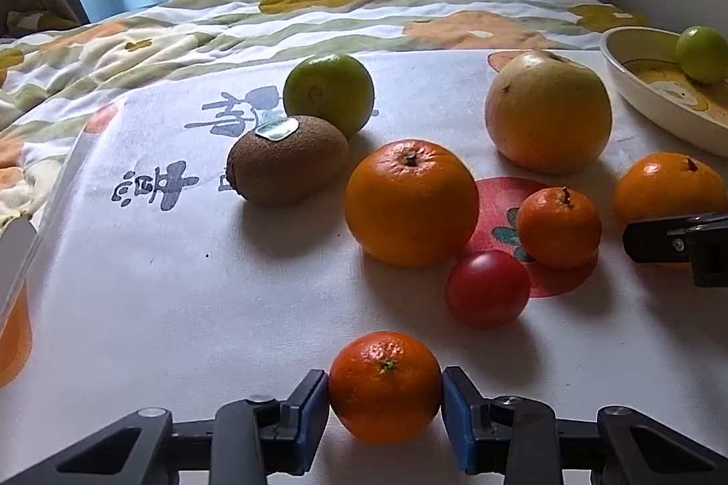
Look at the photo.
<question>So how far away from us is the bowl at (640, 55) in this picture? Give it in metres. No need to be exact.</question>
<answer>0.37 metres</answer>
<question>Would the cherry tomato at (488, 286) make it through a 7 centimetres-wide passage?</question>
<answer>Yep</answer>
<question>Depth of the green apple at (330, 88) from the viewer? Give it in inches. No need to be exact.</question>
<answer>10 inches</answer>
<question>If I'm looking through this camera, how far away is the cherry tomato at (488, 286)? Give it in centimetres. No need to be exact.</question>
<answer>18 centimetres</answer>
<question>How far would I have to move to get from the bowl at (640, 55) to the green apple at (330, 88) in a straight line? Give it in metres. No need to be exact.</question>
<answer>0.29 metres</answer>
